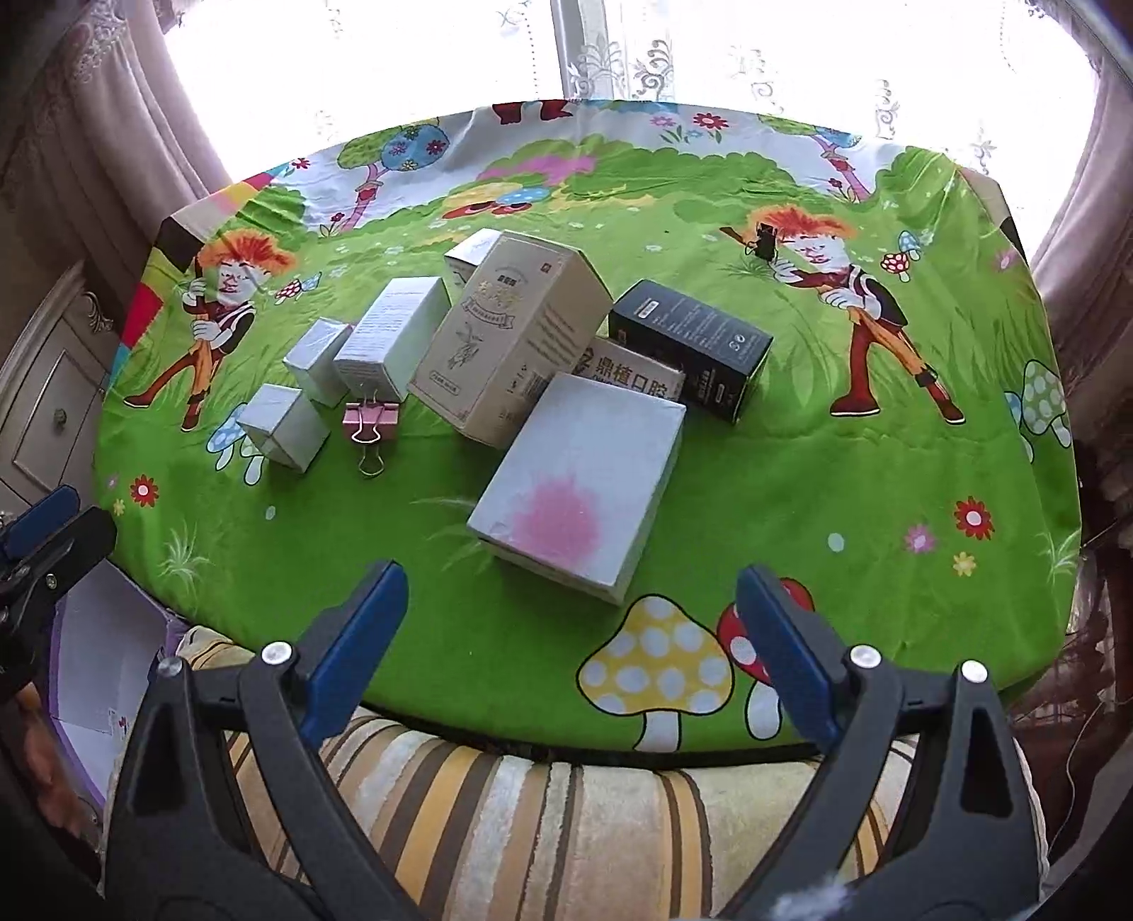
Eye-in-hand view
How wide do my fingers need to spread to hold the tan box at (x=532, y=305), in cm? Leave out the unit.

6.3

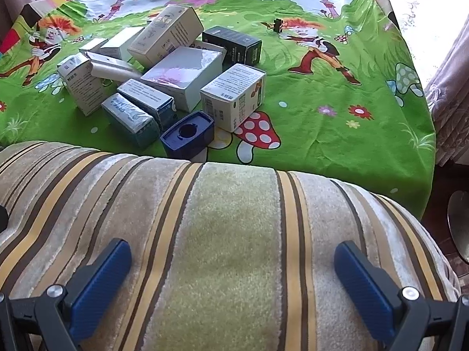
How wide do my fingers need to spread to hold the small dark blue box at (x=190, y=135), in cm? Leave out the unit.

3.6

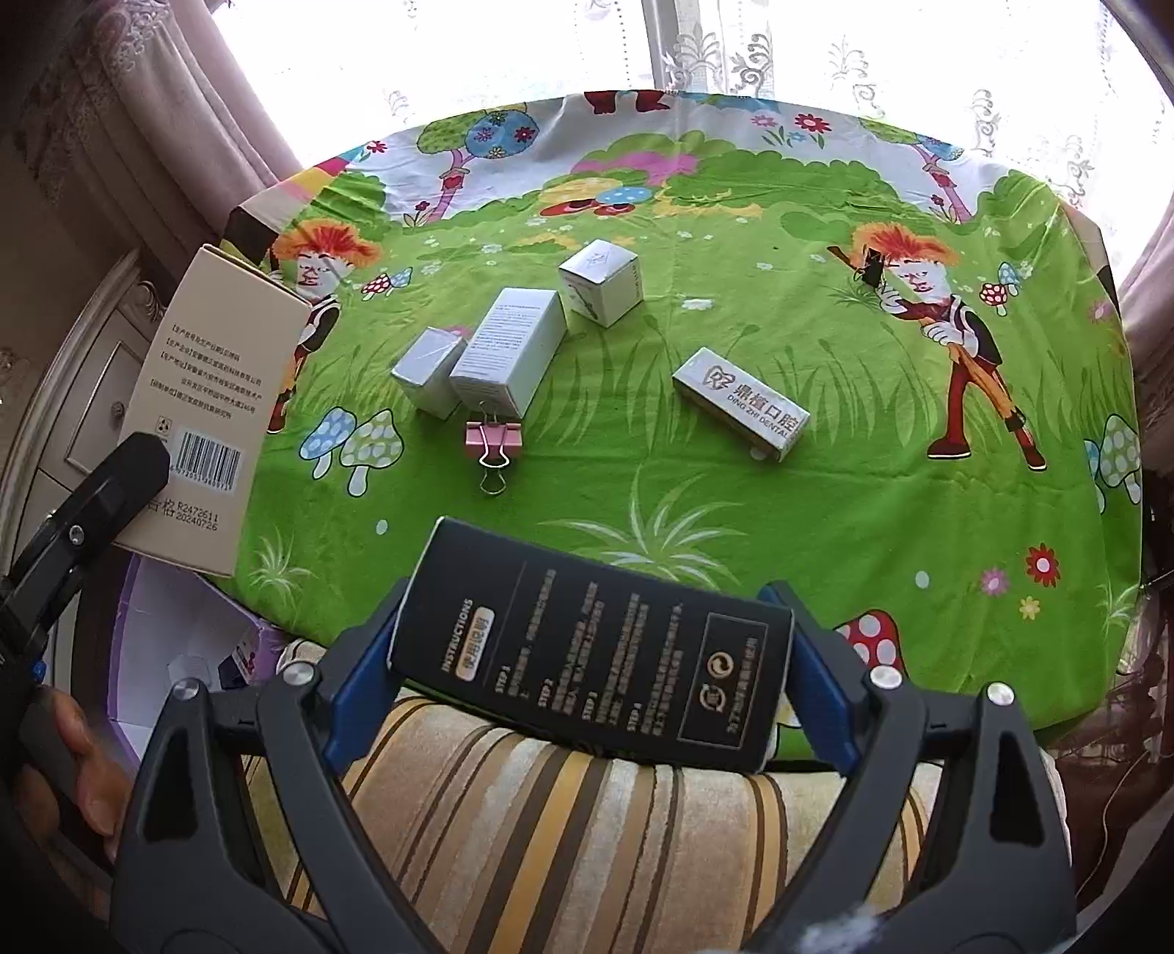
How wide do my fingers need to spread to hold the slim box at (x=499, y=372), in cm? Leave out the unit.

5.2

